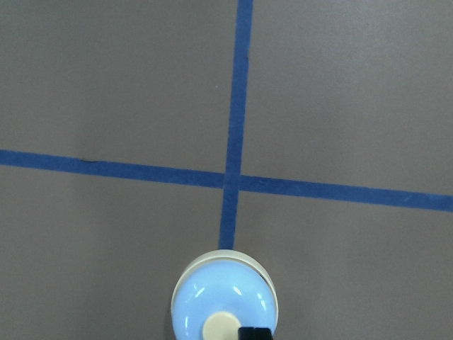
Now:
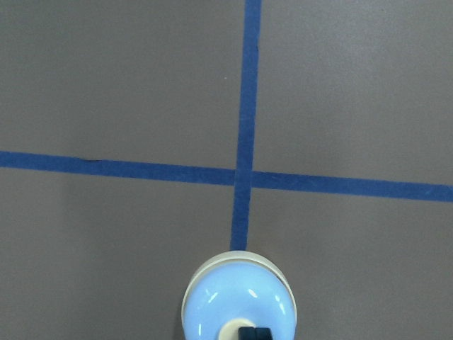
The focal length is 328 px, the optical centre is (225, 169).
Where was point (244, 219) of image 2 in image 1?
[232, 220]
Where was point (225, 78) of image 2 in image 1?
[217, 86]
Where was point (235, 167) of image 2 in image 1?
[224, 171]
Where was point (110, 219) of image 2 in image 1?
[106, 217]
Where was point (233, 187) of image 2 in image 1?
[222, 189]
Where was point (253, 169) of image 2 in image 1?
[241, 173]
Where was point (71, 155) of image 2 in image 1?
[71, 157]
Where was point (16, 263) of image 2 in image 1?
[19, 256]
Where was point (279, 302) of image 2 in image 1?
[261, 299]
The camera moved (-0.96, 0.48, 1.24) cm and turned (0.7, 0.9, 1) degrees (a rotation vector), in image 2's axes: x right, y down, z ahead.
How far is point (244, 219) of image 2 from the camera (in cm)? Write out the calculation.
Match in image 1: (232, 220)
Lens distortion: small
Corrected for the turn = (232, 220) rotated by (-0.7, -0.9, -1) degrees = (228, 224)
Disparity in x = 228 - 244 = -16 px
Pixels from centre = 228 - 225 = 3 px
Depth = (focal length * move right - pixels from centre * move ahead) / disparity = (328 * (-0.96) - 3 * 1.24) / (-16) = (-314.88 - 3.72) / (-16) = -318.6 / (-16) = 19.9 cm
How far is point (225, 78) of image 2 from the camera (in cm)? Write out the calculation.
Match in image 1: (217, 86)
Lens distortion: small
Corrected for the turn = (217, 86) rotated by (-0.7, -0.9, -1) degrees = (210, 90)
Disparity in x = 210 - 225 = -15 px
Pixels from centre = 210 - 225 = -15 px
Depth = (focal length * move right - pixels from centre * move ahead) / disparity = (328 * (-0.96) - (-15) * 1.24) / (-15) = (-314.88 - (-18.6)) / (-15) = -296.28 / (-15) = 19.8 cm
